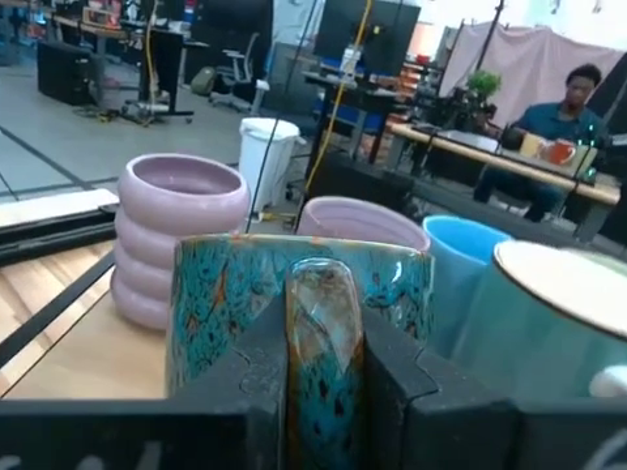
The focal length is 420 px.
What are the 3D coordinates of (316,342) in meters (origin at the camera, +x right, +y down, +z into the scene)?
(0.000, 0.020, 0.077)

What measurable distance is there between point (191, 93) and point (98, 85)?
1.59m

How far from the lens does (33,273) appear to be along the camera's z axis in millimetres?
534

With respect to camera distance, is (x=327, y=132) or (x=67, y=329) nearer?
(x=67, y=329)

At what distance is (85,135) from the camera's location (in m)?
3.70

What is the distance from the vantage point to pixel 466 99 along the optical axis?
114.07 inches

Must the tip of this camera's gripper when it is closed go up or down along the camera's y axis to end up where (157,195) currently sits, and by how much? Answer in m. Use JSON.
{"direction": "up", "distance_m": 0.043}

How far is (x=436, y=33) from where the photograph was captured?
424.1 centimetres

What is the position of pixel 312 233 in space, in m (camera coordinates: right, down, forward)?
(-0.001, -0.001, 0.272)

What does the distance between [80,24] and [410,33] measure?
350.0 centimetres

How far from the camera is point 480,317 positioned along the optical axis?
250 mm

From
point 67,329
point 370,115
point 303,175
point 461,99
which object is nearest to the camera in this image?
point 67,329

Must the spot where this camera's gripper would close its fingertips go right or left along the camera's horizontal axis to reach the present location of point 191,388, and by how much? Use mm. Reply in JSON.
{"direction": "left", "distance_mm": 19}

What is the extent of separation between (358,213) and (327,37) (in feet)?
10.01

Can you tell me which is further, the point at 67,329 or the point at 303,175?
the point at 303,175

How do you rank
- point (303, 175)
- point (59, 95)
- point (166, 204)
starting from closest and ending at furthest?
point (166, 204), point (303, 175), point (59, 95)

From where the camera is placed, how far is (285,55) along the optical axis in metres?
3.48

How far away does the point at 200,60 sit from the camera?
17.421 feet

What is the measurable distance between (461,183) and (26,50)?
18.055 ft

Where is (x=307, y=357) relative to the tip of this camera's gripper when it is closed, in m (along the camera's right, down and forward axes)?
(-0.002, 0.003, -0.033)

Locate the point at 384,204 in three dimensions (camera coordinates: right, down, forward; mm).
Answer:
(420, -183, 2583)

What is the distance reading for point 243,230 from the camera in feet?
0.98

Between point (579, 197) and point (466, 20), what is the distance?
2474 millimetres

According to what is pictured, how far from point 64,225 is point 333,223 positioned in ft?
1.72

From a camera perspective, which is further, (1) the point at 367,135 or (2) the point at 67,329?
(1) the point at 367,135

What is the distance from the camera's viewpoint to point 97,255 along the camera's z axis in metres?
0.61

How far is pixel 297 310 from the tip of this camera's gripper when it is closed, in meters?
0.03
